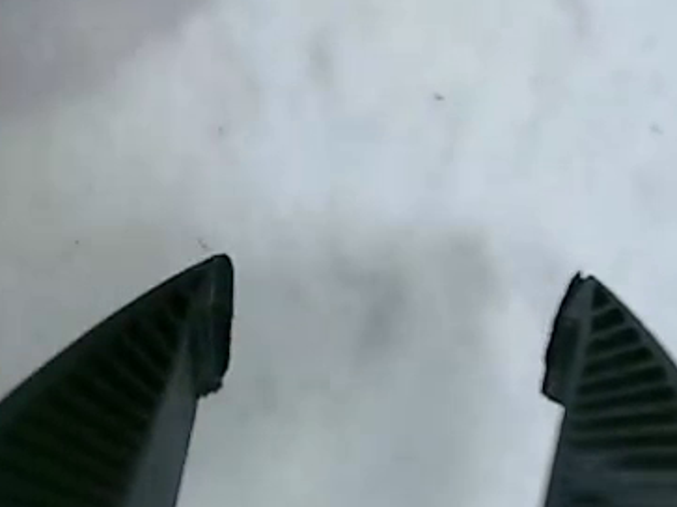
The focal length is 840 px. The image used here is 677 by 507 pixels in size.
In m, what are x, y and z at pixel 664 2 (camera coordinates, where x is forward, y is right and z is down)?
(0.174, 0.066, -0.051)

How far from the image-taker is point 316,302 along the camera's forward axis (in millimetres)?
164

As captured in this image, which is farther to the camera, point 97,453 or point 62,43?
point 62,43

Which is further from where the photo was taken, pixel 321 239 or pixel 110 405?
pixel 321 239

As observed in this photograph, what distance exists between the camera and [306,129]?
0.546 ft

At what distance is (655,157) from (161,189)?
98 millimetres

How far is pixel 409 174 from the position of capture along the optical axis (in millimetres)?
167

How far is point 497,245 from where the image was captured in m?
0.168

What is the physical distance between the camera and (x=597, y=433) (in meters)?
0.103

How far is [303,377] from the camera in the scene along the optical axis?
163 mm

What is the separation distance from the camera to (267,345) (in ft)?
0.535

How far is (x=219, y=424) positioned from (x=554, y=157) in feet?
0.275

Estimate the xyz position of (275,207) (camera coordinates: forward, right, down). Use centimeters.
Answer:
(16.5, -1.2, -0.9)

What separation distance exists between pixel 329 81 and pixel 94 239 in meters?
0.056

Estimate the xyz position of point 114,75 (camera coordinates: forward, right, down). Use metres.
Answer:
(0.164, -0.045, -0.036)

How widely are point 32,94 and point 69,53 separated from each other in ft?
0.036

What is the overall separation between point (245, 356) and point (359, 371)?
2.2 centimetres

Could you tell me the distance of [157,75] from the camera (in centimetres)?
16.5

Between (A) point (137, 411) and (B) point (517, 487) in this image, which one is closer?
(A) point (137, 411)

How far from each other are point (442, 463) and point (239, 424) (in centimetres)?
3.9

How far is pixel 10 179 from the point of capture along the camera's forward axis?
0.529ft
